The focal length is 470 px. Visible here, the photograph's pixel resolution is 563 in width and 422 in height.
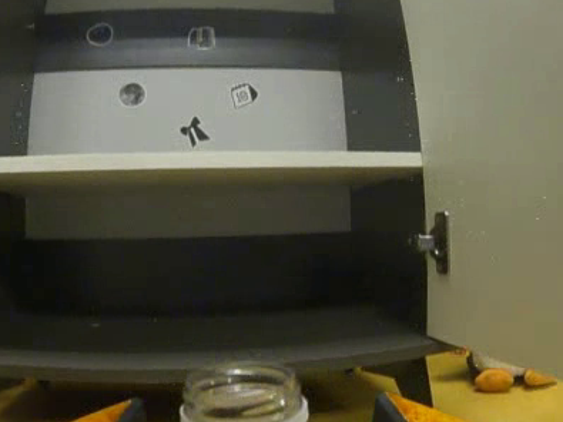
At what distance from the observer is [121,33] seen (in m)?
0.612

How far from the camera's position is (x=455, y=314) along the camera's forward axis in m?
0.372

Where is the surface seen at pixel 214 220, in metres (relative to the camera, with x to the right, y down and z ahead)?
(-0.091, 0.014, 0.622)

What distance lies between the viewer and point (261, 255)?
25.39 inches

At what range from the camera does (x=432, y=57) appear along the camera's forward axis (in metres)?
0.388

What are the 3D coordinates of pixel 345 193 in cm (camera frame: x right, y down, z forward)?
(9.2, -2.9, 66.1)

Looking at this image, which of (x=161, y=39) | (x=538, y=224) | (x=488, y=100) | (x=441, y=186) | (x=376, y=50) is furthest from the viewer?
(x=161, y=39)

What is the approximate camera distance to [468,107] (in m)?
0.345

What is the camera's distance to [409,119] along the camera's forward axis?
1.530 feet

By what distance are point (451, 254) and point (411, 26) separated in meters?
0.258

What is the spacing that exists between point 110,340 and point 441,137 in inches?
15.58

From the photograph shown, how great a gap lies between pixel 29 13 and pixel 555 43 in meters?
0.629

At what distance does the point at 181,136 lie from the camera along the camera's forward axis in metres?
0.640

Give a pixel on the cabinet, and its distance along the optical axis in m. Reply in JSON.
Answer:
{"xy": [190, 111], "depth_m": 0.641}

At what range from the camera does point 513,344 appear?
295mm

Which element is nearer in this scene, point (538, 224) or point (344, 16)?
point (538, 224)

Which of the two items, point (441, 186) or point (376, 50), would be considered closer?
point (441, 186)

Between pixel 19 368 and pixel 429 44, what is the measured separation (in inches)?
19.54
